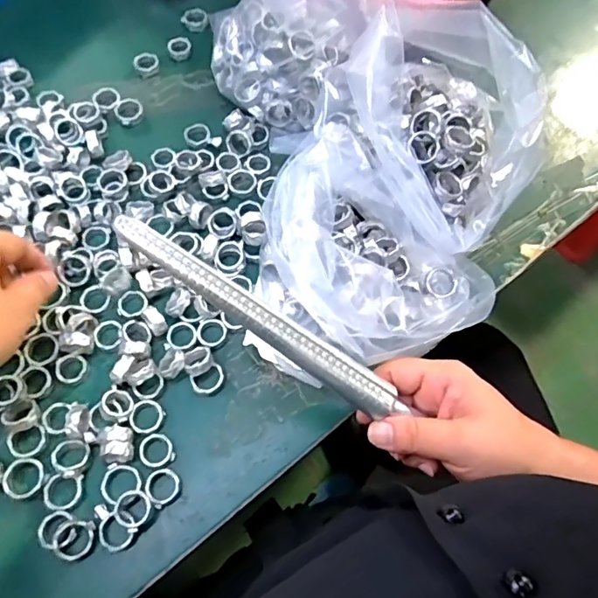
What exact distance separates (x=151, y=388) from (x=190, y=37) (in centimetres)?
33.6

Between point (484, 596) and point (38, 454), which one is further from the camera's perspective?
point (38, 454)

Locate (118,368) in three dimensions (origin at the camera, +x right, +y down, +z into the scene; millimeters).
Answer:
(-117, 45, 332)

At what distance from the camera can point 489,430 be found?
28.8cm

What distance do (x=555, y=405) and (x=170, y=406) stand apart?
102.7 cm

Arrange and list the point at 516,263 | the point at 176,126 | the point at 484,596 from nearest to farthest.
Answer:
the point at 484,596 < the point at 516,263 < the point at 176,126

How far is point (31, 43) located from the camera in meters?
0.483

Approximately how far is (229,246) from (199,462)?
15.2 centimetres

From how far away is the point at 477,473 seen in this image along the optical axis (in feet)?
0.925

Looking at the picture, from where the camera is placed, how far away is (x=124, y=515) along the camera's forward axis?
30.2 cm

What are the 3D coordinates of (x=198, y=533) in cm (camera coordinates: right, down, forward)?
(-6.1, 14.2, 30.9)

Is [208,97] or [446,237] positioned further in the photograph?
[208,97]

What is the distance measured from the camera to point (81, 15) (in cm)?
50.5

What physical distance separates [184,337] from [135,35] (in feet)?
1.077

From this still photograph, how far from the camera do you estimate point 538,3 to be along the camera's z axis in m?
0.558

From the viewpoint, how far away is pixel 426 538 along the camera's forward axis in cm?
20.6

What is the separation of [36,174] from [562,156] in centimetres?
43.9

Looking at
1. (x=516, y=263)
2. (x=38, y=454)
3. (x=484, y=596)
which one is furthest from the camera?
(x=516, y=263)

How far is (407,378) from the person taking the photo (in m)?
0.313

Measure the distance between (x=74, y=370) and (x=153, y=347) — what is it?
0.055 metres

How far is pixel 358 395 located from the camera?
29.2 cm

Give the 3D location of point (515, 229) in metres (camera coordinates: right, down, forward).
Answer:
(0.173, -0.056, 0.409)
